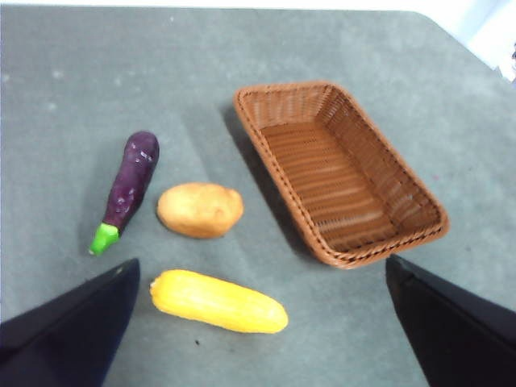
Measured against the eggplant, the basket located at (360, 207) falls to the right in the image.
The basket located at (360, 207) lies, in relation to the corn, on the right side of it in the image.
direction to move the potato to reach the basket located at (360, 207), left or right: right
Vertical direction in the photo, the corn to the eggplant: up.
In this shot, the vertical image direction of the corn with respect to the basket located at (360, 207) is down.
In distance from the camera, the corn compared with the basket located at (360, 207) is closer.
